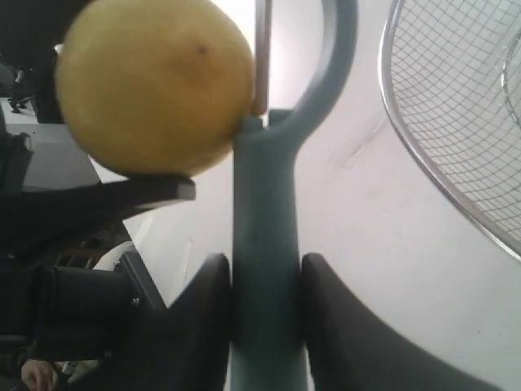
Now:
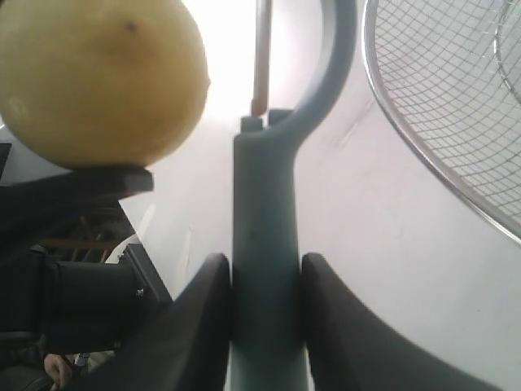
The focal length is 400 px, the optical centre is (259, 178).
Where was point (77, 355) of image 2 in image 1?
[65, 363]
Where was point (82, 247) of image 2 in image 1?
[66, 252]
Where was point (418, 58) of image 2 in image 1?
[430, 86]
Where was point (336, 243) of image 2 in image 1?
[341, 260]
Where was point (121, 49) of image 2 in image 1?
[190, 68]
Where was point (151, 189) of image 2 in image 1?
[193, 198]
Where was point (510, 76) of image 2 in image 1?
[516, 109]
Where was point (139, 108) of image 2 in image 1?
[200, 124]
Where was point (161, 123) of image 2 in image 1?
[216, 139]
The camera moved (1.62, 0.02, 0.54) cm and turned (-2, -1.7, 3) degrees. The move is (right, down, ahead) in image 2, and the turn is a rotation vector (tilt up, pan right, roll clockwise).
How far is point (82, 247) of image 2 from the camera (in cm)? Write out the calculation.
Same point in image 1: (66, 252)
Lens distortion: small
With the camera's turn undone = (66, 252) rotated by (2, 1.7, -3) degrees = (85, 246)
Parallax in x = 85 - 82 = 3 px, too small to triangulate
Estimated depth ≈ 183.3 cm
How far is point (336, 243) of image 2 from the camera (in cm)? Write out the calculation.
Same point in image 1: (341, 260)
Lens distortion: small
With the camera's turn undone = (341, 260) rotated by (2, 1.7, -3) degrees = (357, 241)
Parallax in x = 357 - 336 = 21 px
Pixels from centre = 357 - 259 = 98 px
Depth = (focal length · move right - pixels from centre · move ahead) / parallax = (400 · 1.62 - 98 · 0.54) / 21 = (648 - 52.92) / 21 = 595.08 / 21 = 28.3 cm
